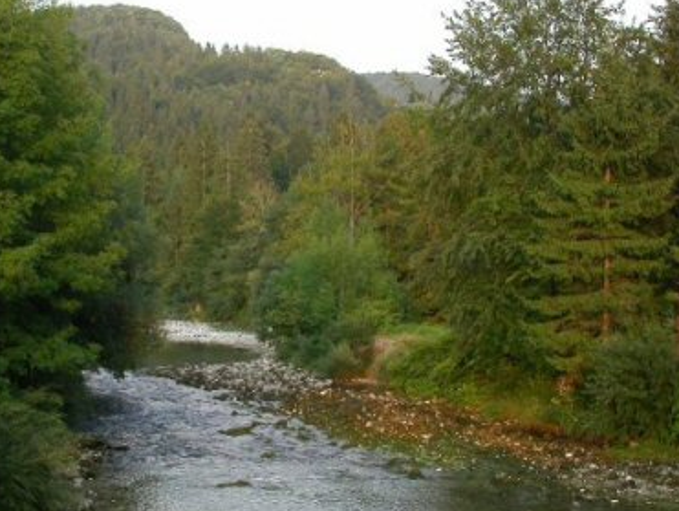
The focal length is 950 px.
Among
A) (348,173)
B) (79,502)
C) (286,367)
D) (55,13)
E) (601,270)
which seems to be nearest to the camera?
(79,502)

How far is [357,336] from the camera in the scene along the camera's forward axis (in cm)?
4546

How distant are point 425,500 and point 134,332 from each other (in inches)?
552

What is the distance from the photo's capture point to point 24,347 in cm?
2356

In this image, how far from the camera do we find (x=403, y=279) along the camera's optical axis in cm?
5864

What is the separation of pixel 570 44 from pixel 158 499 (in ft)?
72.6

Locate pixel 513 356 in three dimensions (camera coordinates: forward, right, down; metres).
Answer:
(35.96, 6.45, 3.75)

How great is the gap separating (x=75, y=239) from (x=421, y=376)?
1895 cm

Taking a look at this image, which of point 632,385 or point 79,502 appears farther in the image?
point 632,385

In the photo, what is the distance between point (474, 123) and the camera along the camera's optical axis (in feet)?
118

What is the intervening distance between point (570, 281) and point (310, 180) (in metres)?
35.8

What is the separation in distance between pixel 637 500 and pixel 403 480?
5575mm

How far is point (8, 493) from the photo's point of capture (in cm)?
1845

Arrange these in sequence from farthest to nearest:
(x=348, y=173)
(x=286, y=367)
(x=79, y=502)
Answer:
1. (x=348, y=173)
2. (x=286, y=367)
3. (x=79, y=502)

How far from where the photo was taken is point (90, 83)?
33.0m

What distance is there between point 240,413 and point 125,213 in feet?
27.1

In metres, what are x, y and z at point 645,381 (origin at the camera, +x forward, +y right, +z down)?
(27.85, 8.69, 3.61)

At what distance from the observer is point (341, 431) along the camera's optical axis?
31089 millimetres

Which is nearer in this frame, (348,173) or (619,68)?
(619,68)

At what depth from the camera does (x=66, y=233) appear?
23364mm

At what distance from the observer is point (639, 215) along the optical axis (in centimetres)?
3011

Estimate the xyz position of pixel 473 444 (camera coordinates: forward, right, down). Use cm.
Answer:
(2964, 409, 581)

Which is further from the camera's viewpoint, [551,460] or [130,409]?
[130,409]
